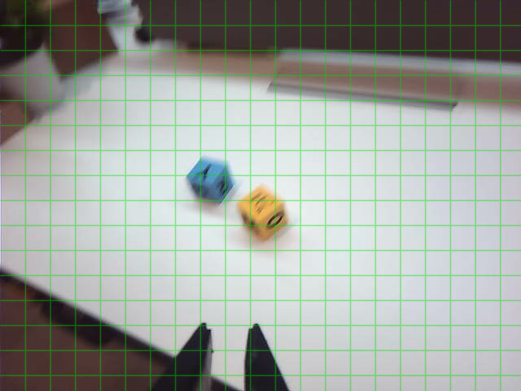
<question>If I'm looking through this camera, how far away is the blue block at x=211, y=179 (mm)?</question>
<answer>569</answer>
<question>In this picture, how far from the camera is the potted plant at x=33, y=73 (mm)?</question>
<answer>819</answer>
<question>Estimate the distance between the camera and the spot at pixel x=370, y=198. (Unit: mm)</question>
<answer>552</answer>
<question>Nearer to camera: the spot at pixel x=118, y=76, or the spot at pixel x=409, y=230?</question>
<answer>spot at pixel x=409, y=230</answer>
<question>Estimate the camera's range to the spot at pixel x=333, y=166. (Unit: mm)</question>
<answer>612</answer>
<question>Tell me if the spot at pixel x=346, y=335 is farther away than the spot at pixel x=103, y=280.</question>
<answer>no</answer>
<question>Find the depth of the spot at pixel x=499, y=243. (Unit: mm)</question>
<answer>469</answer>
